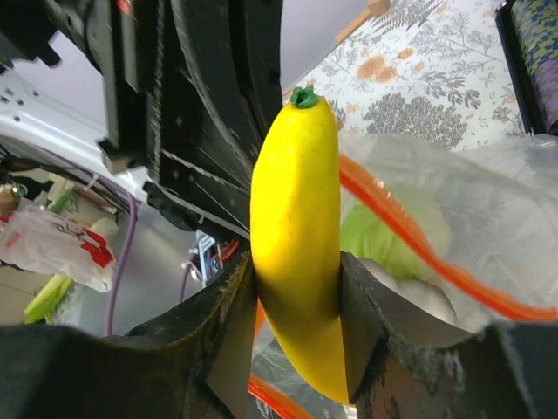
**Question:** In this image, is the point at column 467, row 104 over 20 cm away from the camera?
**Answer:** Yes.

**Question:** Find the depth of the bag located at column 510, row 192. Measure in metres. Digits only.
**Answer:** 0.324

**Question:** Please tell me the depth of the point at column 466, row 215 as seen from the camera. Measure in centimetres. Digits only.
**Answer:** 34.1

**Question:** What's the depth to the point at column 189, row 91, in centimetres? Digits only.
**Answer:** 16.4

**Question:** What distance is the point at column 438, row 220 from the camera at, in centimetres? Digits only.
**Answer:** 35.1

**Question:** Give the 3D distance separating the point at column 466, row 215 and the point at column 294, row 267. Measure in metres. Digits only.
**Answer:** 0.284

